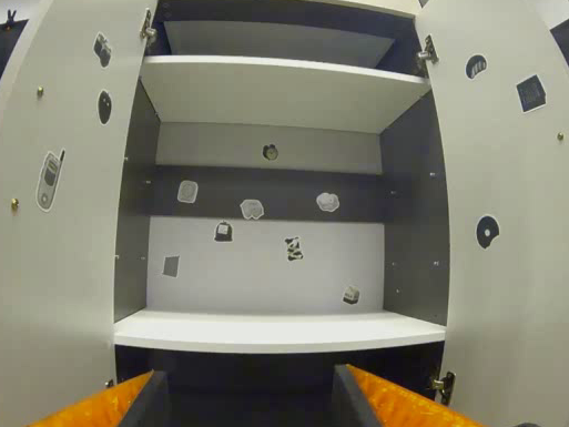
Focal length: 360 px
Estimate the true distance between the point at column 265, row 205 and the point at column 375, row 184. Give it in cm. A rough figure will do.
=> My estimate is 35 centimeters.
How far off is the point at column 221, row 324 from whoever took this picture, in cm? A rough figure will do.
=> Somewhere near 73 centimeters.
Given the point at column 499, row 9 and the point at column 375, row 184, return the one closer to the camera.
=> Should be the point at column 499, row 9.
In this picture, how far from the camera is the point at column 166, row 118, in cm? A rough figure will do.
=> The depth is 95 centimeters.
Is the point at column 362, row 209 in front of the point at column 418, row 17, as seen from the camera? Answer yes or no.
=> no
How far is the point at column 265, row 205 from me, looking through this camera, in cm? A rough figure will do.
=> Somewhere near 102 centimeters.
